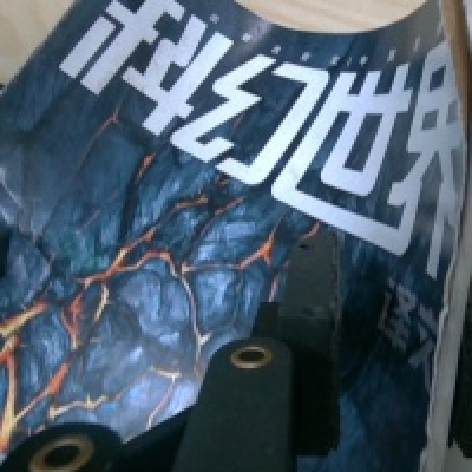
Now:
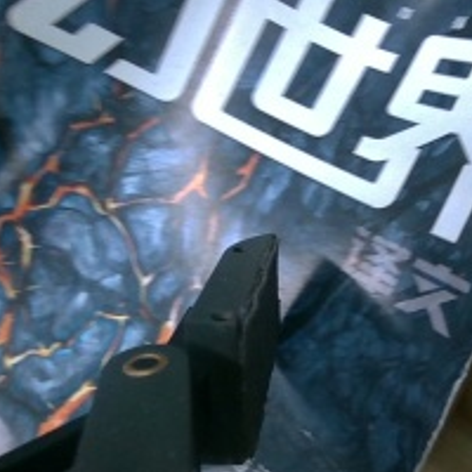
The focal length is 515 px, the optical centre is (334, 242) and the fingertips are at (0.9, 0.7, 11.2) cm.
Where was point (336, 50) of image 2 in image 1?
[379, 111]
